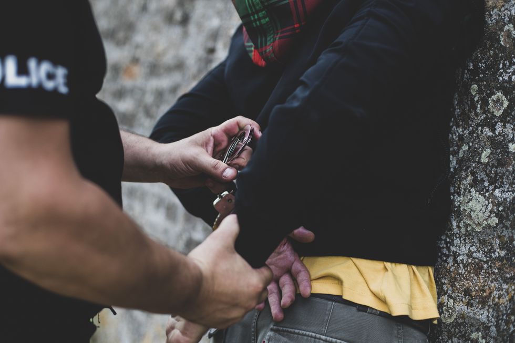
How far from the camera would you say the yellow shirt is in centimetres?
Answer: 117.3 centimeters
